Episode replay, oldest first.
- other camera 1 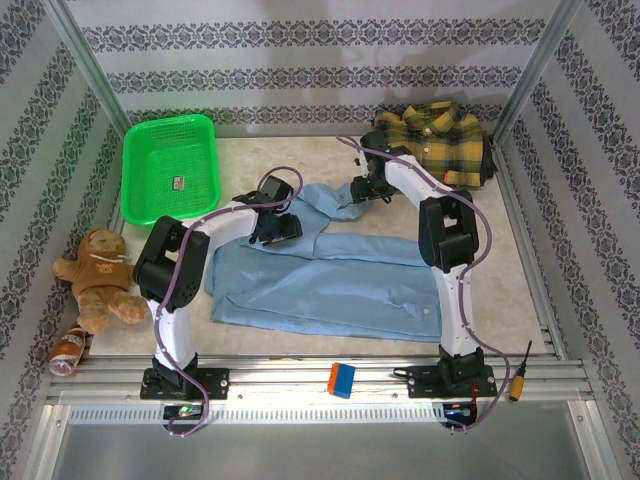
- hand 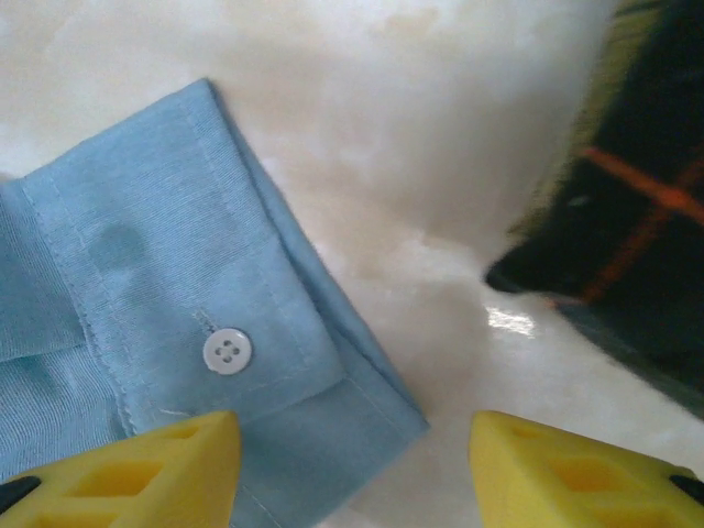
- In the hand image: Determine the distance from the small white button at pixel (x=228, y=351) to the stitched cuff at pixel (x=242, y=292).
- 17 mm
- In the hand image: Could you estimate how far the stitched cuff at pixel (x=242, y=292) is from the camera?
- 114 mm
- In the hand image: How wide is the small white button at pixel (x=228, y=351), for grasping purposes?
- 13 mm
